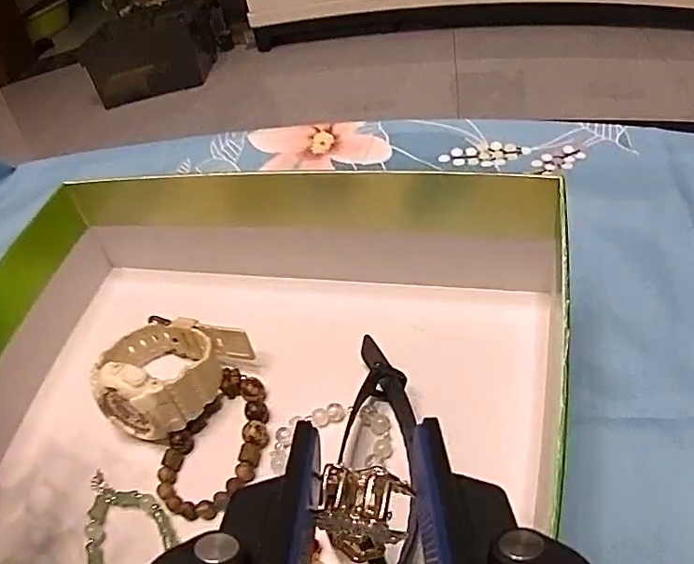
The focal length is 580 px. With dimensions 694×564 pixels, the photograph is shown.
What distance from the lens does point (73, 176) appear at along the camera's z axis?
0.463 m

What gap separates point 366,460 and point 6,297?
20.7 centimetres

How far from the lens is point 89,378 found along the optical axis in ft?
0.973

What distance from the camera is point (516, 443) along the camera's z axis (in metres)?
0.227

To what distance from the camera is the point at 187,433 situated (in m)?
0.253

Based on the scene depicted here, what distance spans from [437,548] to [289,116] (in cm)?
143.4

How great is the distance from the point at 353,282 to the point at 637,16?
1731 mm

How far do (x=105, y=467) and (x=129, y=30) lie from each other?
1679mm

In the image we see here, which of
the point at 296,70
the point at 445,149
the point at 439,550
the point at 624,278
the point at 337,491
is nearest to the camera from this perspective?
the point at 439,550

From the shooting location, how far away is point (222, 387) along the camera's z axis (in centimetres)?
26.5

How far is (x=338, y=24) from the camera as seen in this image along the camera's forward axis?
170.1cm

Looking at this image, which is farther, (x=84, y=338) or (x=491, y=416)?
(x=84, y=338)

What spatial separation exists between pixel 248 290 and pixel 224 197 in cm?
5.8

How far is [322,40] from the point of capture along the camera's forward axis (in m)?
1.742

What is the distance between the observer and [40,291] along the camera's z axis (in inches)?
11.64

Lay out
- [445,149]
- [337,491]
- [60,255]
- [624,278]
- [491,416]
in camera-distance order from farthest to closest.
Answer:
1. [445,149]
2. [60,255]
3. [624,278]
4. [491,416]
5. [337,491]

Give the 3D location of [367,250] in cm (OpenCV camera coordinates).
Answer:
(1.0, -1.6, 28.7)

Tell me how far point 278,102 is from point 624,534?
146.2cm

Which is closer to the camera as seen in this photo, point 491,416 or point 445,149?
point 491,416

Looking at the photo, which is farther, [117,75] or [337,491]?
[117,75]

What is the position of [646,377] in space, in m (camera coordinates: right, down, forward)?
(0.138, 0.044, 0.237)

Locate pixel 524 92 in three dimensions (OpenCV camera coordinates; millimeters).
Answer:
(440, -476, 1334)

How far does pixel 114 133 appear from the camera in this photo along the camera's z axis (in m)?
1.580
